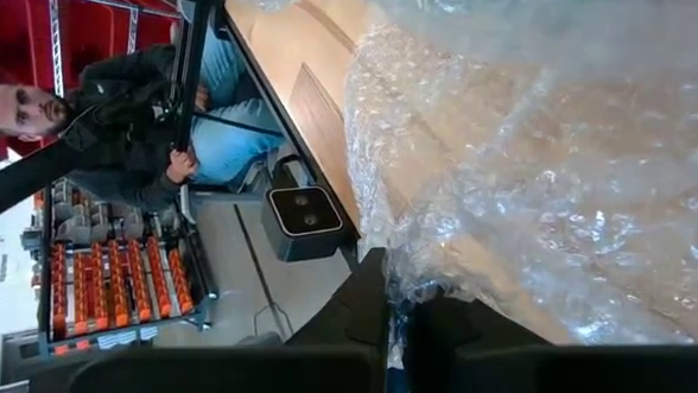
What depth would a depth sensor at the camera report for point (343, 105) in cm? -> 27.7
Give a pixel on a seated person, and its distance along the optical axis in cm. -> (121, 106), 62.8 cm
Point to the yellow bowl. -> Can't see any yellow bowl.
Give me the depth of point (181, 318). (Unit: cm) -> 289.8
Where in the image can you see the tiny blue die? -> Not in the image.
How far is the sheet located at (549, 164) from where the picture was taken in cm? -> 14.8
